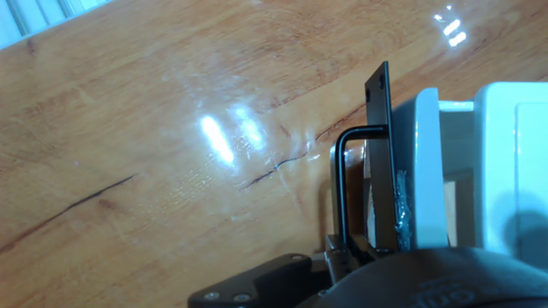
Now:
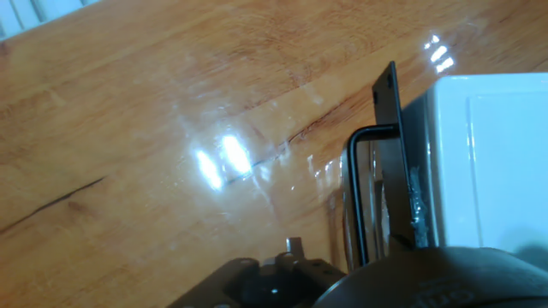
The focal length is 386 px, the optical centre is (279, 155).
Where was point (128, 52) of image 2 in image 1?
[155, 49]
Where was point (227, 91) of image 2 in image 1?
[253, 89]
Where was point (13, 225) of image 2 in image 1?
[46, 222]
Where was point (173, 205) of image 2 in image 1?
[202, 203]
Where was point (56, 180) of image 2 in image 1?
[88, 178]
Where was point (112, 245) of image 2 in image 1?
[143, 241]
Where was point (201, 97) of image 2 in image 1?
[228, 95]
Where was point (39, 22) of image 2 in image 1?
[65, 18]
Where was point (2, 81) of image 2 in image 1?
[30, 78]
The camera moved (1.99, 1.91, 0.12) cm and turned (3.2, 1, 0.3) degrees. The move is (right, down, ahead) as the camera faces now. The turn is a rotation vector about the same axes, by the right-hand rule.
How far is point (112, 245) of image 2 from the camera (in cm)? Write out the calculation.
In image 1: (143, 241)
Lens distortion: small
Without the rotation = (143, 241) rotated by (-3.2, -1, -0.3) degrees = (134, 265)
Shift in x = 134 − 112 = 22 px
Pixels from centre = 134 − 279 = -145 px
Depth = (focal length × move right − pixels from centre × move ahead) ÷ shift = (386 × 1.99 − (-145) × 0.12) ÷ 22 = (768.14 − (-17.4)) ÷ 22 = 785.54 ÷ 22 = 35.7 cm
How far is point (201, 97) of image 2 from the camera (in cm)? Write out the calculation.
In image 1: (228, 95)
Lens distortion: small
Without the rotation = (228, 95) rotated by (-3.2, -1, -0.3) degrees = (221, 117)
Shift in x = 221 − 201 = 20 px
Pixels from centre = 221 − 279 = -58 px
Depth = (focal length × move right − pixels from centre × move ahead) ÷ shift = (386 × 1.99 − (-58) × 0.12) ÷ 20 = (768.14 − (-6.96)) ÷ 20 = 775.1 ÷ 20 = 38.8 cm
